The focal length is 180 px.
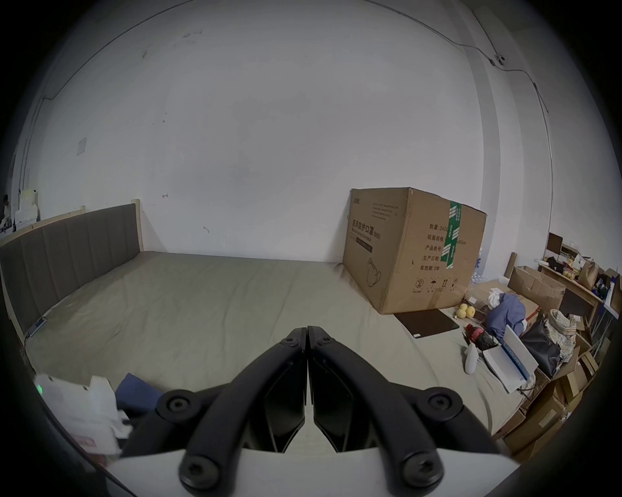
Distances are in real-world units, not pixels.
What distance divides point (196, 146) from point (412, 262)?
1.322 m

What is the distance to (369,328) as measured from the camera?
22.73 inches

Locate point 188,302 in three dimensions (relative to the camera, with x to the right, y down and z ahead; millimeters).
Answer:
(-459, 202, 575)

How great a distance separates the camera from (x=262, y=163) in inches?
39.07

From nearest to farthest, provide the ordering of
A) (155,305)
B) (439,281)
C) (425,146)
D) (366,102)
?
(155,305) < (439,281) < (366,102) < (425,146)

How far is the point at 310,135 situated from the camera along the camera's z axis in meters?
0.978

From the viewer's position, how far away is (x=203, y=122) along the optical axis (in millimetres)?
847

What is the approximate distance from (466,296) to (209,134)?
174.0cm

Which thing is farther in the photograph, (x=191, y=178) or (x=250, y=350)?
(x=191, y=178)

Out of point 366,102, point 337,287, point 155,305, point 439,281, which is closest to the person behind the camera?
point 155,305

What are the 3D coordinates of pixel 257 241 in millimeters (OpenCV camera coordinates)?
(-334, -49, 1123)

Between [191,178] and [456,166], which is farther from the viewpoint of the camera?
[456,166]

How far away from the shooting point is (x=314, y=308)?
67.2cm

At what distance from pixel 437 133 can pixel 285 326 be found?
5.464 ft

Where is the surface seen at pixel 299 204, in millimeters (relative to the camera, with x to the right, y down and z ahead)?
(-70, -271, 1094)

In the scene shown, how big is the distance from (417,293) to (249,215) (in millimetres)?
986

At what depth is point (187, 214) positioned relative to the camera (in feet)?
3.300

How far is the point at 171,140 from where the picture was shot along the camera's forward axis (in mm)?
838

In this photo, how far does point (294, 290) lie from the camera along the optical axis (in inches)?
31.14

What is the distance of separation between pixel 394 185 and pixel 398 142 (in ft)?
1.051

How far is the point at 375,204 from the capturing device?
787 millimetres

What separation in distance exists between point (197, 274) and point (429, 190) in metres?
1.615
